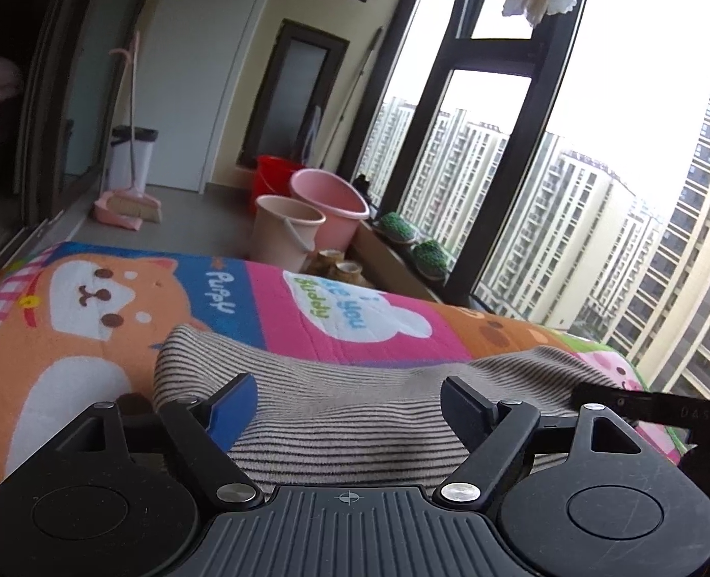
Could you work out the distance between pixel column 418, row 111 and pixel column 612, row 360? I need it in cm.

Somewhere around 160.9 cm.

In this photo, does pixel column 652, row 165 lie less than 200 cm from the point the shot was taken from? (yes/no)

Yes.

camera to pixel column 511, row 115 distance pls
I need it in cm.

About 127.9 cm from the camera.

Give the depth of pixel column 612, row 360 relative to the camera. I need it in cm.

Roughly 45.3 cm from the viewpoint.

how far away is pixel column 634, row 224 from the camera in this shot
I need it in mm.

Close to 888 mm.

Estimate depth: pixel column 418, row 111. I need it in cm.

Roughly 173.0 cm.

